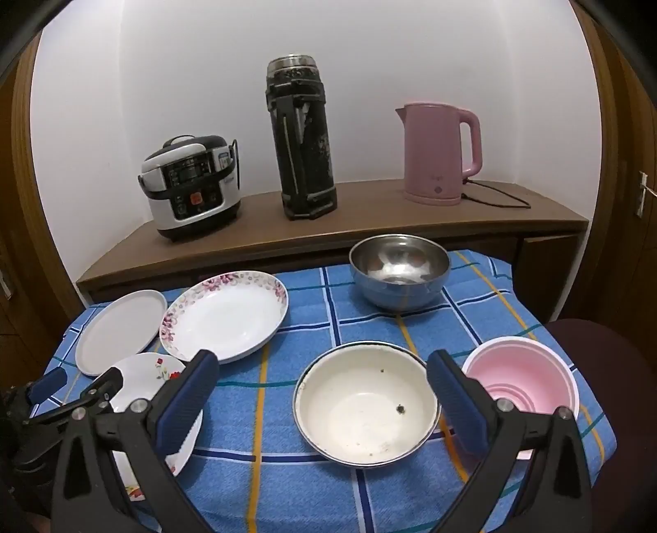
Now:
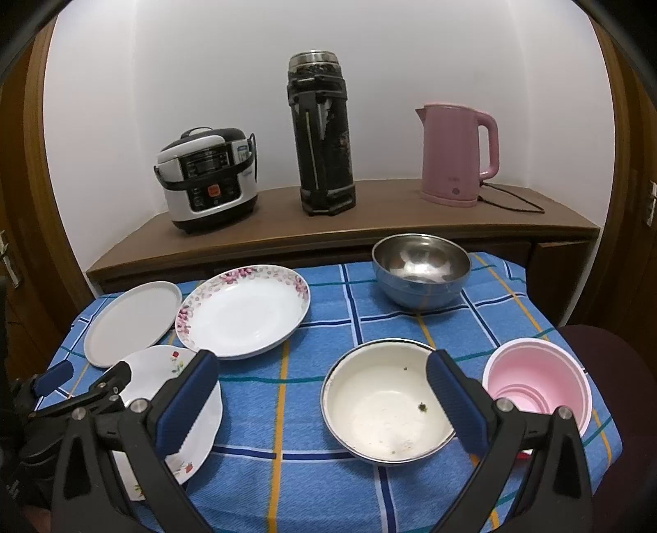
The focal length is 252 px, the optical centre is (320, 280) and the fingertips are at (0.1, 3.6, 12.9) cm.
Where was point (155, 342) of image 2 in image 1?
[142, 349]
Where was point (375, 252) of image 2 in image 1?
[352, 255]
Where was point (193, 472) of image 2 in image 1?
[175, 474]
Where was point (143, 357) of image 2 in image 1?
[130, 364]
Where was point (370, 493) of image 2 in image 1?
[347, 495]
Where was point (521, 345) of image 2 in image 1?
[502, 343]
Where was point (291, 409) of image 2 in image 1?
[271, 412]
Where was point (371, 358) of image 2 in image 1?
[346, 361]
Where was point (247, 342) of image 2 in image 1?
[228, 347]
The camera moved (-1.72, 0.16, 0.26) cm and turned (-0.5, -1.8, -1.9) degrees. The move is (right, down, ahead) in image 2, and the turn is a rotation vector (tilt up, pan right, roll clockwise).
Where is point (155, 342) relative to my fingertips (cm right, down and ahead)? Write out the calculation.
Same point in image 1: (142, 349)
Lens distortion: too large to triangulate
Estimated depth: about 26.9 cm
Right of the camera: about -21.4 cm
Down from the camera: about 8.1 cm
From the fingertips = (right, down, depth) - fingertips = (-21.4, 8.1, 26.9) - (0.1, 3.6, 12.9) = (-21.5, 4.5, 14.0) cm
Between the fingers? no
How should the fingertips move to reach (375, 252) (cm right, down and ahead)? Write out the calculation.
Same point in image 1: (352, 255)
Lens distortion: too large to triangulate
Estimated depth: about 31.0 cm
Right of the camera = (x - centre x) * depth / focal length = (375 - 320) * 31.0 / 252 = 6.8 cm
Down from the camera = (y - centre y) * depth / focal length = (252 - 280) * 31.0 / 252 = -3.4 cm
From the fingertips = (right, down, depth) - fingertips = (6.8, -3.4, 31.0) - (0.1, 3.6, 12.9) = (6.7, -7.0, 18.1) cm
Between the fingers? no
